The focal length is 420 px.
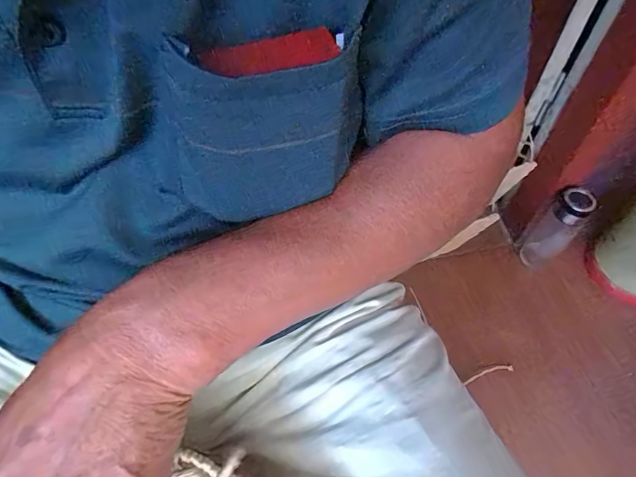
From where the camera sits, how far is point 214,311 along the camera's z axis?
0.206 metres

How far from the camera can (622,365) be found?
2.523 feet

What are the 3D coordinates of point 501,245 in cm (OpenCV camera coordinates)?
(39.2, 1.5, 89.6)

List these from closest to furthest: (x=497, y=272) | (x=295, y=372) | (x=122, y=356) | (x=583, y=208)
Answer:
(x=122, y=356) < (x=295, y=372) < (x=583, y=208) < (x=497, y=272)

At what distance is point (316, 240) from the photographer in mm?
227

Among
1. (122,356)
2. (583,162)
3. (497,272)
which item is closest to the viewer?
(122,356)

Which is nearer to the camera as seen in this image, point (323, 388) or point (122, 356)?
point (122, 356)

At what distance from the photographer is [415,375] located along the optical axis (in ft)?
1.041

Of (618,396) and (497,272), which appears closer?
(618,396)

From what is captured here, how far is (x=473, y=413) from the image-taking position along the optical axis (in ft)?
1.008

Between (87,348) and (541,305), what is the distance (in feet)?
2.826

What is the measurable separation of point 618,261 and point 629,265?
0.021 meters

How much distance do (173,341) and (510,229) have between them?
2.712 ft

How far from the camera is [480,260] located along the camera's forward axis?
35.97 inches

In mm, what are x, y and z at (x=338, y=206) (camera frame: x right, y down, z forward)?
(11, -18, 237)

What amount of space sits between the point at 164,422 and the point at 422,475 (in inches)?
6.43

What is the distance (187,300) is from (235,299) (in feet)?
0.075

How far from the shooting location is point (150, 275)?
211 millimetres

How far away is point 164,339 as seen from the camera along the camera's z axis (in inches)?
7.84

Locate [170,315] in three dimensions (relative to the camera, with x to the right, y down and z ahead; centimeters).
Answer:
(-6.9, 3.6, 20.1)

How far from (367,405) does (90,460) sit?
7.06 inches

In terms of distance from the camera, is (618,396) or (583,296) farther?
(583,296)

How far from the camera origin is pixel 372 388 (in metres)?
0.308
